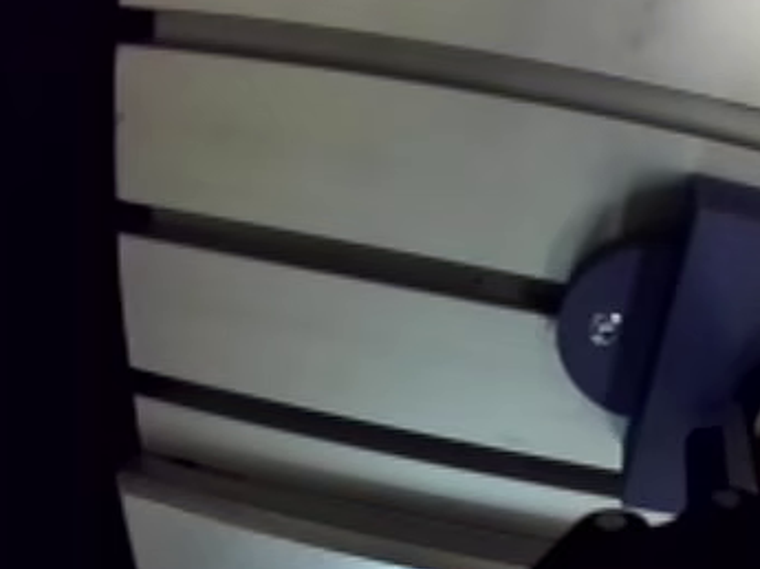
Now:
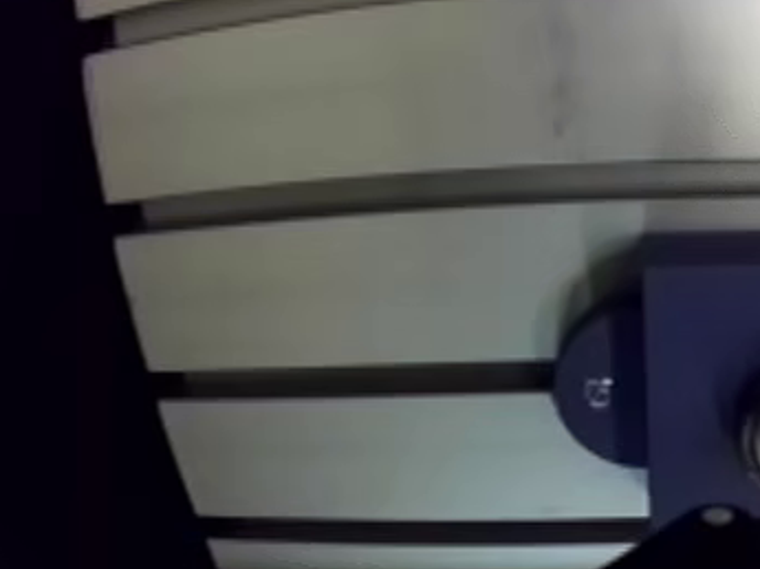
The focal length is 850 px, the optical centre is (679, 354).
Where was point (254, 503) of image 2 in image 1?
[195, 367]
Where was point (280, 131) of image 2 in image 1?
out of view
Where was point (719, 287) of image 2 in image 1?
out of view
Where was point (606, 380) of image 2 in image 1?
[616, 317]
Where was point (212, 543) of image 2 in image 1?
[139, 400]
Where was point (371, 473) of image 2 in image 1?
[331, 360]
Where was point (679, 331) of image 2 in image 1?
[715, 283]
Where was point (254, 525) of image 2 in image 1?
[188, 391]
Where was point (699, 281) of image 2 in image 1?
[750, 235]
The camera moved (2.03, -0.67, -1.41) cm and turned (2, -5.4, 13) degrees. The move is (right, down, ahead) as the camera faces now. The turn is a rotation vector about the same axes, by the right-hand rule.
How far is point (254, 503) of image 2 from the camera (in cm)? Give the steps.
Same point in image 1: (195, 367)
Lens distortion: too large to triangulate
Depth by eye ~ 22.8 cm
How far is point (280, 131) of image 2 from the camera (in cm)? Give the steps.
Same point in image 1: out of view, so can't triangulate
Depth by eye ~ 18.2 cm
